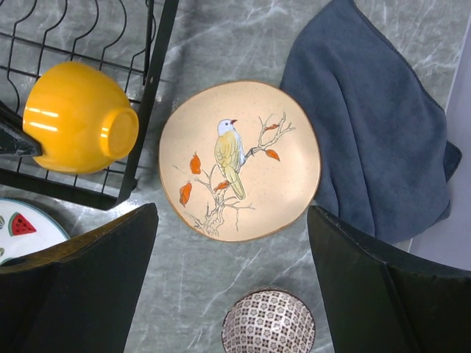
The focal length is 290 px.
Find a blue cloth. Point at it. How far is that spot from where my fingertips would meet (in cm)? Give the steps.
Where the fingertips would meet: at (230, 211), depth: about 14.9 cm
Blue cloth: at (390, 161), depth: about 38.1 cm
Forward = object depth - fingertip depth = 38.1 - 14.9 = 23.2 cm
Right of the fingertips: about 20.3 cm
Down from the fingertips: about -3.6 cm
Total distance = sqrt(forward^2 + right^2 + down^2) = sqrt(23.2^2 + 20.3^2 + (-3.6)^2) = 31.0 cm
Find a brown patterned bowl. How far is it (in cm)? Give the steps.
Position in the image: (268, 321)
Edges: (224, 320), (313, 320)
Apparent size = 313 - 224 = 89 px
Physical size: about 11.3 cm
Distance from the camera = focal length * physical size / apparent size = 290 * 11.3 / 89 = 36.8 cm
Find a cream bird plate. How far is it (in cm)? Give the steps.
Position in the image: (239, 158)
Edges: (164, 186), (314, 136)
Apparent size = sqrt((314 - 164)^2 + (186 - 136)^2) = 158 px
Physical size: about 19.9 cm
Distance from the camera = focal length * physical size / apparent size = 290 * 19.9 / 158 = 36.5 cm
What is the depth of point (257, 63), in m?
0.373
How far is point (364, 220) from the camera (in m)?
0.372
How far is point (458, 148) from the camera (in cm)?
39.3
